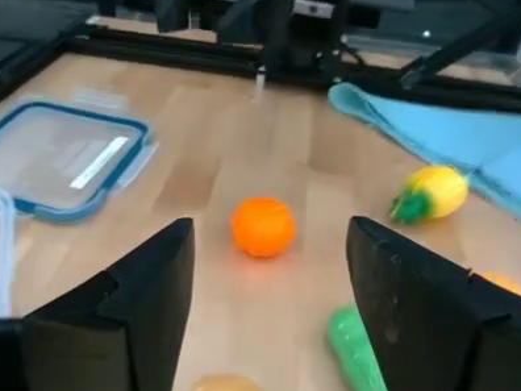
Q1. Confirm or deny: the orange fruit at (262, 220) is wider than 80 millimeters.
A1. No

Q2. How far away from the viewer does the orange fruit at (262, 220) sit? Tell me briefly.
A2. The camera sees the orange fruit at (262, 220) at a depth of 340 millimeters.

